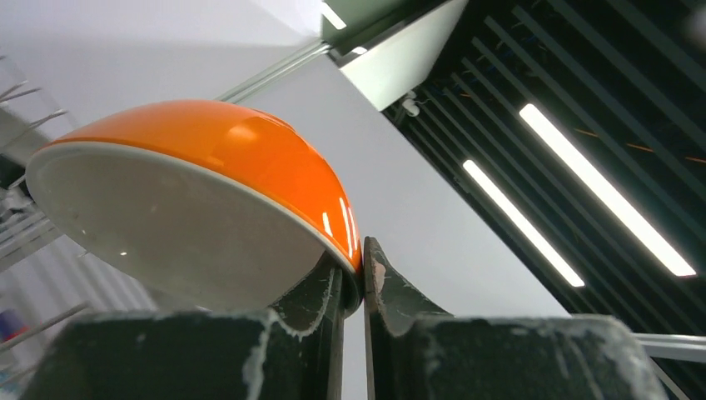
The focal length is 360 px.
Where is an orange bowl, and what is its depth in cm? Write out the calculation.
Position in the image: (126, 171)
Opposite edges: (35, 200), (351, 208)
Span in the image = sqrt((351 - 35)^2 + (208 - 200)^2) = 316 px
True span ≈ 10.9 cm
Distance = focal length * true span / span in the image = 360 * 10.9 / 316 = 12.4 cm
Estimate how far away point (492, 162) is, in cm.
254.4
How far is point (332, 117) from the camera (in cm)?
93.2
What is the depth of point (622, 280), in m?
2.298
